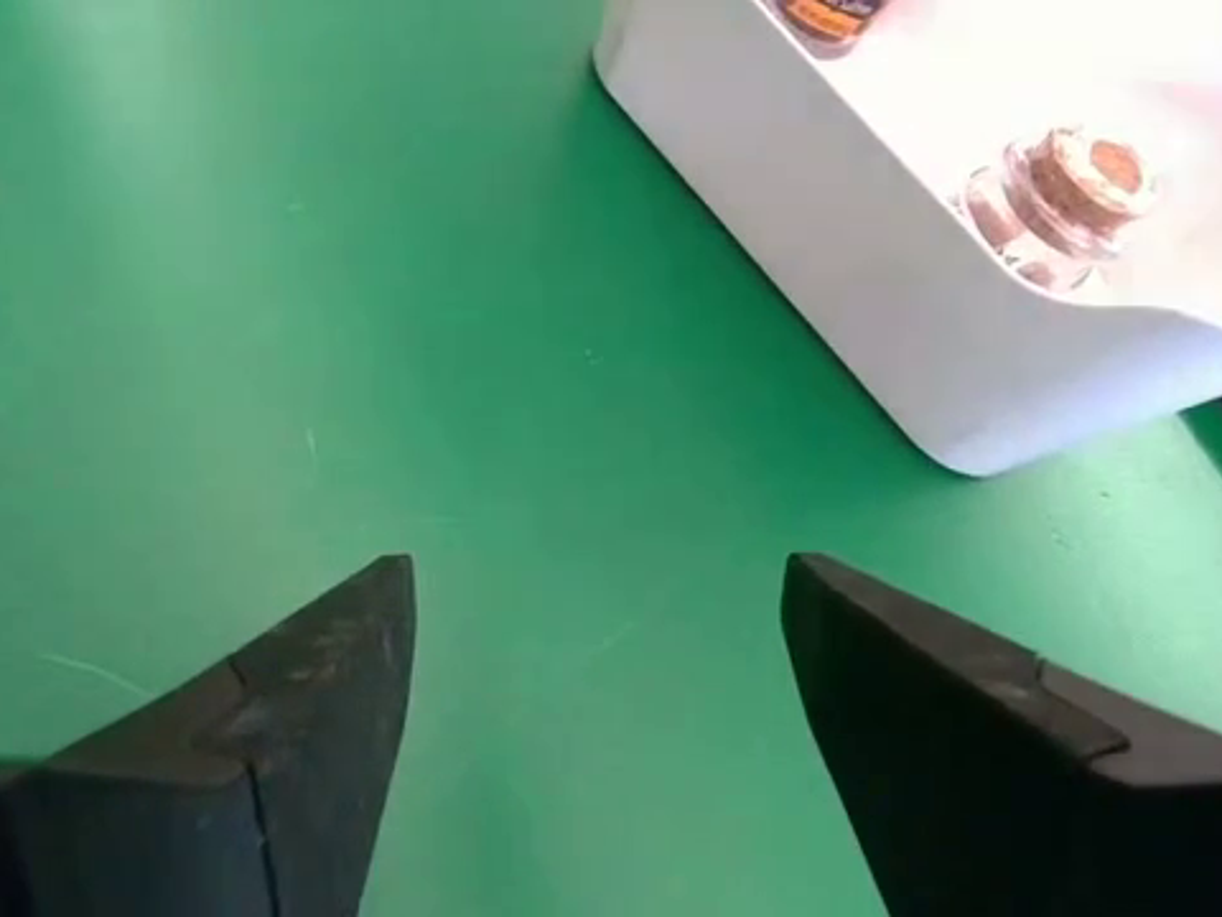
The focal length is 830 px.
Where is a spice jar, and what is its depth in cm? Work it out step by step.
Location: (1050, 202)
Opposite edges: (1019, 144), (1109, 258)
Apparent span = sqrt((1109 - 1019)^2 + (258 - 144)^2) = 145 px
Actual span: about 3.5 cm
Depth = focal length * actual span / apparent span = 830 * 3.5 / 145 = 20.0 cm
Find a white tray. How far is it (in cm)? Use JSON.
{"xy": [823, 151], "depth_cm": 20.0}
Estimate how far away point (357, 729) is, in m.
0.08
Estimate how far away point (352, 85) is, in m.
0.22
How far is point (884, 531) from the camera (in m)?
0.21
